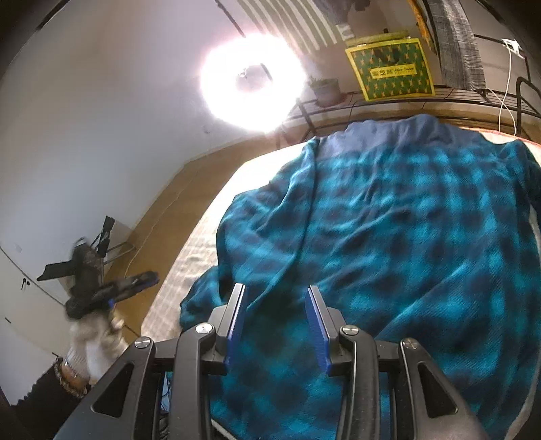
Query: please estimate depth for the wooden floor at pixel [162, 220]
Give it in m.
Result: 1.92m
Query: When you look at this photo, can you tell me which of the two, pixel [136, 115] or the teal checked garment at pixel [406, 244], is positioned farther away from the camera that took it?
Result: Pixel [136, 115]
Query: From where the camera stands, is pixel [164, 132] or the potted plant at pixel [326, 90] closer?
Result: The potted plant at pixel [326, 90]
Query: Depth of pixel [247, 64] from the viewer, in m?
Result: 0.49m
